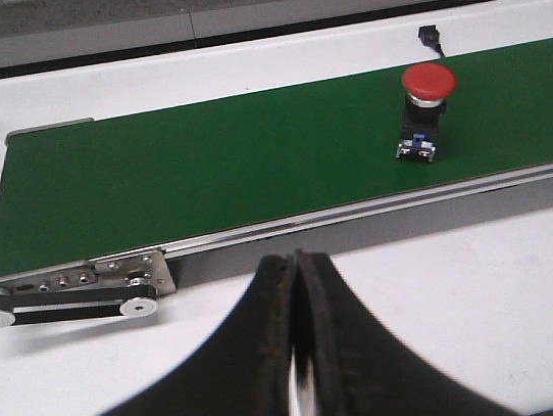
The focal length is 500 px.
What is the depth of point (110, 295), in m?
0.370
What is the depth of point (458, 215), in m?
0.466
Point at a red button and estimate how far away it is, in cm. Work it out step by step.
Location: (429, 82)
Endpoints: (402, 81), (455, 81)
Size in the image = 455 − 402 = 53 px
Physical size ≈ 3.9 cm
Distance = focal length × physical size ÷ size in the image = 500 × 3.9 ÷ 53 = 36.8 cm
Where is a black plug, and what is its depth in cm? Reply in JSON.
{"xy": [429, 34], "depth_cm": 62.2}
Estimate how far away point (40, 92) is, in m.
0.592
